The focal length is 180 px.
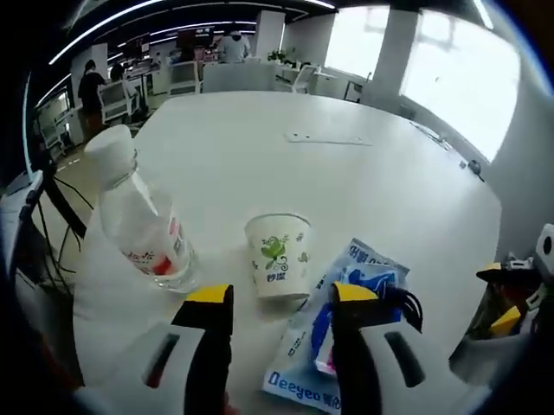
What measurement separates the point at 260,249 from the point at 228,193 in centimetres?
14.7

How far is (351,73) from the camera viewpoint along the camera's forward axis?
271.0 cm

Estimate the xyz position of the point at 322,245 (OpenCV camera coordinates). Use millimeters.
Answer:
(54, 53, 241)

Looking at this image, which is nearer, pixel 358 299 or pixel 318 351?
pixel 358 299

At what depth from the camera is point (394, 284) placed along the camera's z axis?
16.9 cm

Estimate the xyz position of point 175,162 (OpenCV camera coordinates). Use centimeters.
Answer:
(-22.1, -9.1, 32.3)

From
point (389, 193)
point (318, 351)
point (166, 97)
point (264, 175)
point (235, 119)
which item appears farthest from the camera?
point (166, 97)

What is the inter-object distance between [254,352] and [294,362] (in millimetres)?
41

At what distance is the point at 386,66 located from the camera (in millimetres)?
1914

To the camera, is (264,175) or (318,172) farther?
(318,172)

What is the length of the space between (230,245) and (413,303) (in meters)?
0.260

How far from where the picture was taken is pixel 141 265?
0.335 ft

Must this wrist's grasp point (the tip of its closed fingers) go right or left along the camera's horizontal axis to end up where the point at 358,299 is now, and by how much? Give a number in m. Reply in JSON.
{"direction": "right", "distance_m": 0.041}

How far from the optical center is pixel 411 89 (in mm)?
1776

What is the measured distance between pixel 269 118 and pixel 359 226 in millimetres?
438

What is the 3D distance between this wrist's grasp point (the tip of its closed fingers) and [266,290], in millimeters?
34

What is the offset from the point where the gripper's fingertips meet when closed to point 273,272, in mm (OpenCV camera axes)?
(-6, 8, 28)

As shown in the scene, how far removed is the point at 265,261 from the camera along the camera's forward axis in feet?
0.521

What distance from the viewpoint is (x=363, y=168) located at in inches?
15.86

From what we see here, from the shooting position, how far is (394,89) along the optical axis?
1977mm

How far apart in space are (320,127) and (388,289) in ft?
1.656

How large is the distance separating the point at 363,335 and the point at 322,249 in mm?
188

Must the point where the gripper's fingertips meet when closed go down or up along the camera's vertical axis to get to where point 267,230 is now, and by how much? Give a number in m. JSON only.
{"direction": "up", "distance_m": 0.027}

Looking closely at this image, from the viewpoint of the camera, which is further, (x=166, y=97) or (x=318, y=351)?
(x=166, y=97)

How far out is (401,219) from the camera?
0.987ft

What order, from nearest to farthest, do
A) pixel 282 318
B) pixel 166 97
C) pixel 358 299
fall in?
pixel 358 299 → pixel 282 318 → pixel 166 97

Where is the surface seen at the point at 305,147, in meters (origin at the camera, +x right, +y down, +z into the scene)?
(0.055, -0.141, 0.422)
